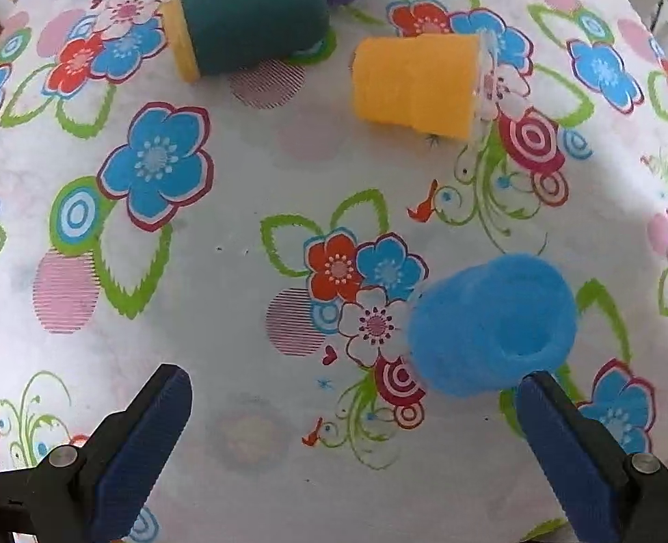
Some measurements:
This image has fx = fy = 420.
Locate a blue cup and estimate the distance from the camera (centimeters).
Answer: (491, 325), 15cm
Locate a green cup and estimate the distance from the camera (centimeters).
Answer: (248, 23), 23cm
Depth reading at point (31, 20)? Round it. Tell me briefly.
Answer: Close to 30cm.
From the camera, how far is point (100, 290)? Round it. Tell me briefly.
Answer: Estimated at 23cm.
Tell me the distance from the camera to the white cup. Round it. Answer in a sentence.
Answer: I can't see the white cup here.
Camera distance of the orange cup? Round it. Tell me briefly.
Answer: Approximately 22cm.
